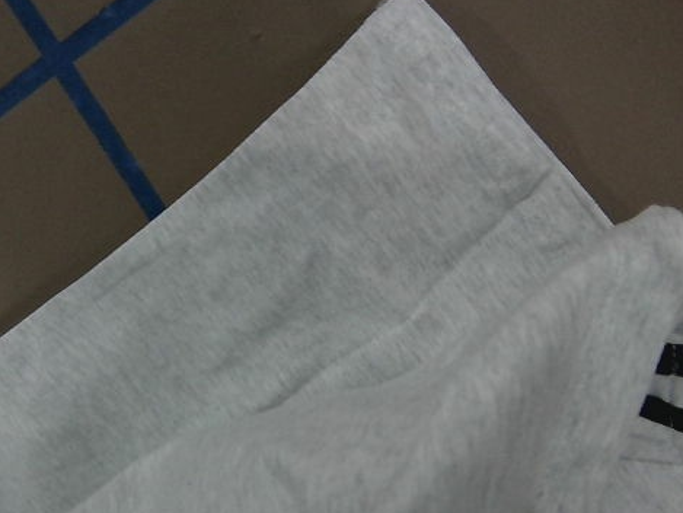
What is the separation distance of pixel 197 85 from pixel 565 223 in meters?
0.159

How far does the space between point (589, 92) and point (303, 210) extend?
12.0cm

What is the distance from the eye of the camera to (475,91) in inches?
10.35

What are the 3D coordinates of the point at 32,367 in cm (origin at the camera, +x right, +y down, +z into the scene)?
(-13.8, 5.0, 29.5)

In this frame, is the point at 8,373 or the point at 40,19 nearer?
the point at 40,19

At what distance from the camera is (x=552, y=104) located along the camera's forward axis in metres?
0.266

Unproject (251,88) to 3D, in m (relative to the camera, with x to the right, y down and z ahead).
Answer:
(-0.037, -0.069, 0.274)

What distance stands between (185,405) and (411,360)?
0.101 m

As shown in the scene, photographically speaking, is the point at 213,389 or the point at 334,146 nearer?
the point at 334,146

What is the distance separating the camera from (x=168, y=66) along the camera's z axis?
276 mm

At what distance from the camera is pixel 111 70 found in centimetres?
27.8

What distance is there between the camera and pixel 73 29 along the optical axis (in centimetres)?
27.6

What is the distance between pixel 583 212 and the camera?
26.6cm

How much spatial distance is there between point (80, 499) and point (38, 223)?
4.96 inches

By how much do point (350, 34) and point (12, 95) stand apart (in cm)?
14.9

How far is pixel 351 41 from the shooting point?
263mm

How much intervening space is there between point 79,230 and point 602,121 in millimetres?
223

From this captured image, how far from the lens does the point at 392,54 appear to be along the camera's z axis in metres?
0.262

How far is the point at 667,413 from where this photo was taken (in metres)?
0.266

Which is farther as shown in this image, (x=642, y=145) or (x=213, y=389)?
(x=213, y=389)

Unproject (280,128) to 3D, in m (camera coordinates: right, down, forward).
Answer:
(-0.025, -0.051, 0.268)
